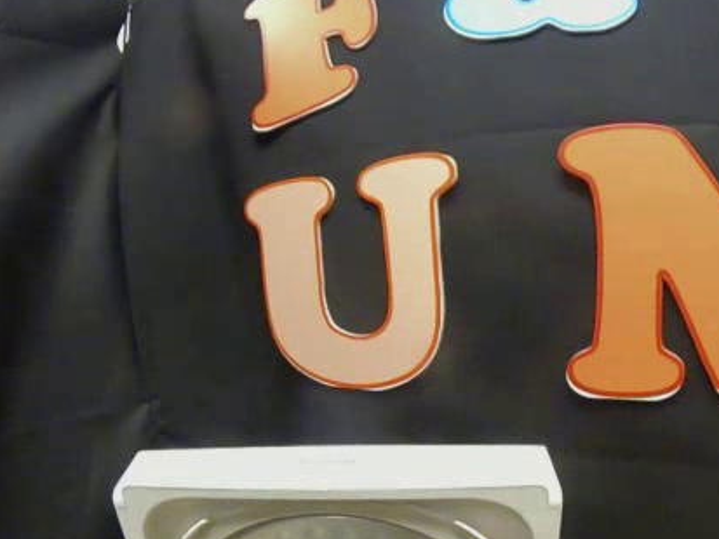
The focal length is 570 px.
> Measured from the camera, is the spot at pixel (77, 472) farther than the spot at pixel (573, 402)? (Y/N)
Y
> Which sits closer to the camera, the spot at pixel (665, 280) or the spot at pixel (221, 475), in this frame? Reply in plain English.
The spot at pixel (221, 475), it seems.
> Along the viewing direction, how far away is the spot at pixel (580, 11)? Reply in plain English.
I'd say 0.568 m.
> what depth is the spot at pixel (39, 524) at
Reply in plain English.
I'd estimate 0.674 m.
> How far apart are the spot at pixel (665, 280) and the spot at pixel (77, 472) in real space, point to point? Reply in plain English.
Roughly 0.888 m.
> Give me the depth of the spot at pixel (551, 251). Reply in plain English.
The camera is 0.567 m from the spot at pixel (551, 251).
